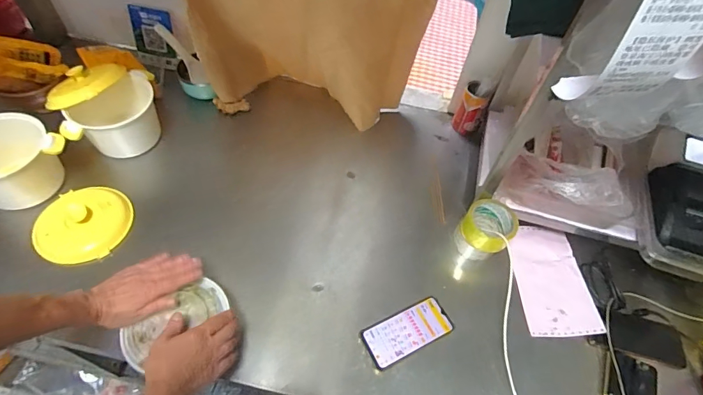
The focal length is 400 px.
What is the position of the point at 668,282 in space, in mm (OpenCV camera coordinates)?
(672, 180, 841)

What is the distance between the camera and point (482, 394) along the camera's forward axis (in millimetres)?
672

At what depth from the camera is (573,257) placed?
2.751ft

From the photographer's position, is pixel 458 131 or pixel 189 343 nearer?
pixel 189 343

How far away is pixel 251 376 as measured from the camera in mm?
660

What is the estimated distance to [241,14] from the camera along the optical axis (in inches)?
35.25

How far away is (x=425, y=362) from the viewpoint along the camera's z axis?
69.9 cm

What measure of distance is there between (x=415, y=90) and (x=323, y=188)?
44.5 centimetres

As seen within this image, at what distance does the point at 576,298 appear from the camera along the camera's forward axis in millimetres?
784

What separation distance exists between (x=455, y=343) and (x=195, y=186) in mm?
637

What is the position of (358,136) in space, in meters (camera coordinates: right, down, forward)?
(0.018, -0.150, 0.999)

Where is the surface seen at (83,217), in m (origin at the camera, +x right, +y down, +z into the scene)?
(-0.523, 0.039, 0.791)

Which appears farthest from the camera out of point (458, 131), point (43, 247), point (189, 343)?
point (458, 131)

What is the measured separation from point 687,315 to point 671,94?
551 millimetres

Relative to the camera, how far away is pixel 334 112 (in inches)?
41.42

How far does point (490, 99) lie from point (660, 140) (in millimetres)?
344

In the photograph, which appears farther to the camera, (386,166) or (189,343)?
(386,166)

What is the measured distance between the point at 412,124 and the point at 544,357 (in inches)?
23.89

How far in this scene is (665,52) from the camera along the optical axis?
0.923 feet

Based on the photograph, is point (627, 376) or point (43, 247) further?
point (43, 247)

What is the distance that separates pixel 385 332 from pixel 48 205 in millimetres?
717

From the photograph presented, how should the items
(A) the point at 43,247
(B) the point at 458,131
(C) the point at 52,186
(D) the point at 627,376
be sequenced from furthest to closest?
(B) the point at 458,131, (C) the point at 52,186, (A) the point at 43,247, (D) the point at 627,376

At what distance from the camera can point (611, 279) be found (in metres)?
0.810
